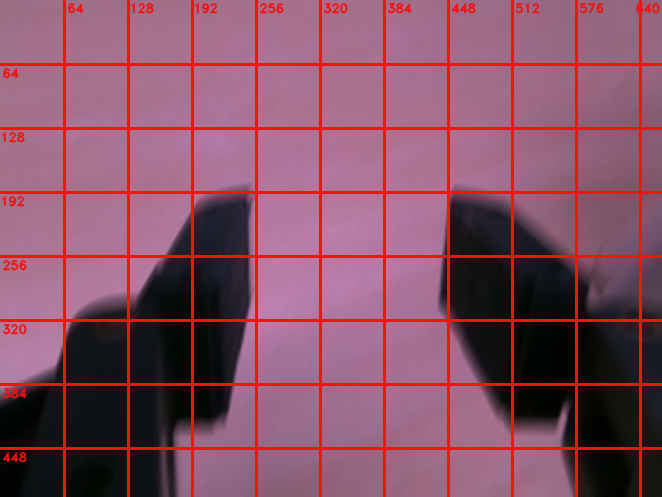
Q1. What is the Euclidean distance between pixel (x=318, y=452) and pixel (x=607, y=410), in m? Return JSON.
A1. {"value_m": 0.141}

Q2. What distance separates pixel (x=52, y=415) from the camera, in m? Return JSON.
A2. {"value_m": 0.056}

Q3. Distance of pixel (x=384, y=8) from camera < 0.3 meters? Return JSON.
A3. {"value": false}

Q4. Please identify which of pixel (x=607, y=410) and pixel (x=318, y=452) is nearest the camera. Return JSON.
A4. {"value": "pixel (x=607, y=410)"}

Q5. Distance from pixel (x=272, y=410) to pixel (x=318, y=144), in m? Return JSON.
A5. {"value_m": 0.150}

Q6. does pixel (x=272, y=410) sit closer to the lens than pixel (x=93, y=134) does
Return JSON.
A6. {"value": true}

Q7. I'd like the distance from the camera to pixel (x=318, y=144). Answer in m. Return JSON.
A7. {"value_m": 0.289}

